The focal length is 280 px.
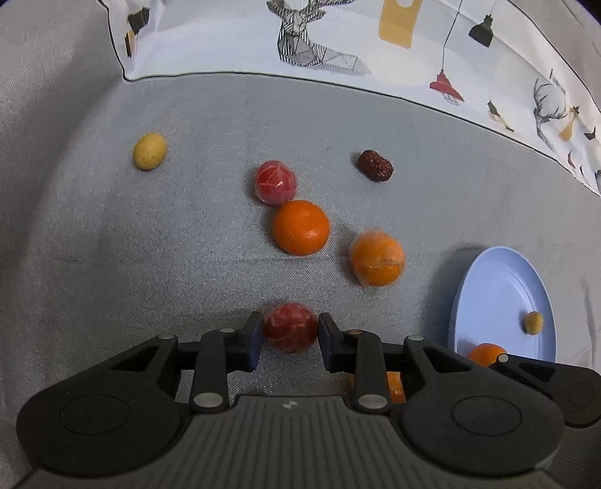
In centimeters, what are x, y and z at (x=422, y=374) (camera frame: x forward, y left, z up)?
(6.8, -3.7, -3.5)

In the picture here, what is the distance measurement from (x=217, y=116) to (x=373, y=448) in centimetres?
25.3

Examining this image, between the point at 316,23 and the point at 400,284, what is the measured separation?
346 mm

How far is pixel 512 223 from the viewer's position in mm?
277

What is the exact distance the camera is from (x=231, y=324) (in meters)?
0.169

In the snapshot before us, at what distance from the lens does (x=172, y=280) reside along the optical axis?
0.553ft

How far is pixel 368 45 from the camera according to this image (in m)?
0.308

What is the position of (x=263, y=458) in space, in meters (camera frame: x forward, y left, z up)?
(0.043, 0.006, -0.040)

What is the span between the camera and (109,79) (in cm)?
18.4

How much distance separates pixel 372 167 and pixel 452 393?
0.206 metres

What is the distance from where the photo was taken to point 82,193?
168 mm

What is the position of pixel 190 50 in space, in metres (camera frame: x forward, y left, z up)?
(0.246, 0.118, 0.231)

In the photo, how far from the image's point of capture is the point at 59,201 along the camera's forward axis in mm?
152

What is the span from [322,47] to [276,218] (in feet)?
0.908

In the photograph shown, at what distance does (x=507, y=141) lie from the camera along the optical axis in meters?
0.352

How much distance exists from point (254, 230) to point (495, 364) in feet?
0.613

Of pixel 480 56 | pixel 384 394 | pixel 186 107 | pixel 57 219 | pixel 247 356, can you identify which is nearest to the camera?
pixel 384 394

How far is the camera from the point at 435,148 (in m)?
0.281

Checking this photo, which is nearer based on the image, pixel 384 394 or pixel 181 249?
pixel 384 394

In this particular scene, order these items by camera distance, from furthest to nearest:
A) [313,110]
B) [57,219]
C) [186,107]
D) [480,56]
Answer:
[480,56], [313,110], [186,107], [57,219]

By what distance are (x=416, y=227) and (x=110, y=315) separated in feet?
0.824

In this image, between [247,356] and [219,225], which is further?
[219,225]

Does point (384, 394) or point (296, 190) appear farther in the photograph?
point (296, 190)
